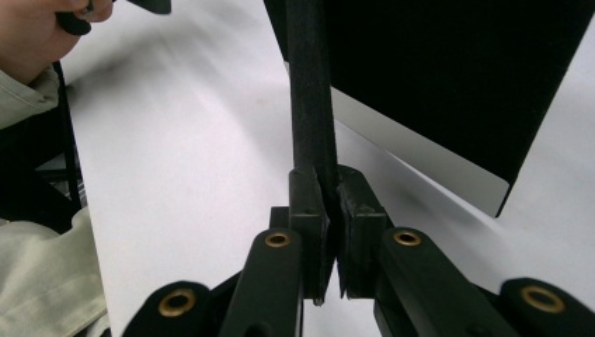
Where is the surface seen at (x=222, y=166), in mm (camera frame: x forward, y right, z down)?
(225, -55, -1)

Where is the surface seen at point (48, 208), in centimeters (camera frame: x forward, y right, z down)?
(40.9, -33.6, 5.4)

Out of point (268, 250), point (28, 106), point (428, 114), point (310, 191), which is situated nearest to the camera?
point (268, 250)

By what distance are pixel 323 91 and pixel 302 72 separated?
0.036 feet

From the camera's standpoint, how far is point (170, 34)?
345mm

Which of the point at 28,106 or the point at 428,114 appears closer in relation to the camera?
the point at 428,114

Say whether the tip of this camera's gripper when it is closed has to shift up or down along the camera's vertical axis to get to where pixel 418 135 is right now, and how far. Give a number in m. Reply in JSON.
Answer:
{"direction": "up", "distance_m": 0.022}

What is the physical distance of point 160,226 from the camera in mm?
217

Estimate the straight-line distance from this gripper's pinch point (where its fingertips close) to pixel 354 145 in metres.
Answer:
0.091

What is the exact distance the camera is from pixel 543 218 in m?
0.144

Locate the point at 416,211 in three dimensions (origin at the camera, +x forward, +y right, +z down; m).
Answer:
(0.164, 0.064, 0.023)

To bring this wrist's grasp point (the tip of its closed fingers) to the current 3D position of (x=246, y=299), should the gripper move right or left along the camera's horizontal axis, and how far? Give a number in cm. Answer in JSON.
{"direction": "left", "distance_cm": 1.8}

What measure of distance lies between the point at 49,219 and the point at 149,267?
0.310 metres

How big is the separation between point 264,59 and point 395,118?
0.159 metres

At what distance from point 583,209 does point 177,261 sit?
8.77 inches

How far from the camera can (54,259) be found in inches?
9.55

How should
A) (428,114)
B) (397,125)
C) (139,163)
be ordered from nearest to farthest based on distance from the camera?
(428,114) → (397,125) → (139,163)

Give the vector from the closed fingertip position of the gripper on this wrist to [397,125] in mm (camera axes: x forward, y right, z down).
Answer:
(42, 42, -28)

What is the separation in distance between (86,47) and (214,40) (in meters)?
0.217

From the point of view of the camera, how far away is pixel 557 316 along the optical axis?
50 millimetres

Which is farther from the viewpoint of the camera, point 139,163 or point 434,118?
point 139,163

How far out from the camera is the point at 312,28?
108mm

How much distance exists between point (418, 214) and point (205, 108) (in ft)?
0.626

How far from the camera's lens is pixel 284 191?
0.198m

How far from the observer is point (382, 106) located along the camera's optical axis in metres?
0.151

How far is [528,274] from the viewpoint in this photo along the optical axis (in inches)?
5.34

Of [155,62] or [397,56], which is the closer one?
[397,56]
